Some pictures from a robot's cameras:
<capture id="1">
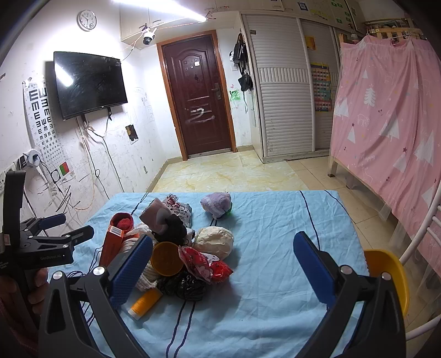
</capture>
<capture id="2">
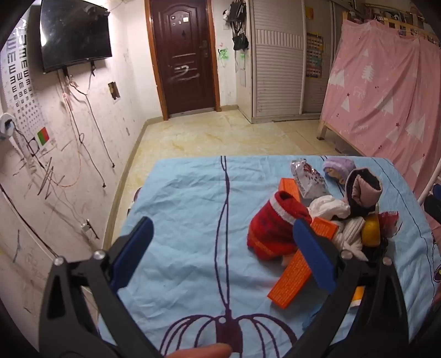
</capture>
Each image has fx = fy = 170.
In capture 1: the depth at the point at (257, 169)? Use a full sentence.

The point at (257, 169) appears at a camera distance of 2.050m.

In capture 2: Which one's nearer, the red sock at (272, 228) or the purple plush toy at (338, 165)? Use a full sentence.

In the comparison between the red sock at (272, 228) and the purple plush toy at (338, 165), the closer to the camera is the red sock.

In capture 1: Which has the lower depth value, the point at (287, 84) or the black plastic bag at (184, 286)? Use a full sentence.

Out of the point at (287, 84) and the black plastic bag at (184, 286), closest to the camera is the black plastic bag at (184, 286).

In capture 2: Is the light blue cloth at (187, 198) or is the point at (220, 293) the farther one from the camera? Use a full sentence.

Between the light blue cloth at (187, 198) and the point at (220, 293), the greater distance from the camera belongs to the light blue cloth at (187, 198).

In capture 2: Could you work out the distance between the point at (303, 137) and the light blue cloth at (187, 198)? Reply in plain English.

Straight-line distance, the point at (303, 137) to the light blue cloth at (187, 198): 1.944m.

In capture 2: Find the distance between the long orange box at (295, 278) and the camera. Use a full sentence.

By my estimate, the long orange box at (295, 278) is 0.119m from the camera.

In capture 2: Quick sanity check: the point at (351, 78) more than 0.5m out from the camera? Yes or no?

Yes

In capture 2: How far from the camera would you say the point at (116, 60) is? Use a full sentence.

Seen from the camera, the point at (116, 60) lies at a depth of 1.245m.

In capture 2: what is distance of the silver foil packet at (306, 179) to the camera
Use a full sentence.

The depth of the silver foil packet at (306, 179) is 0.223m.

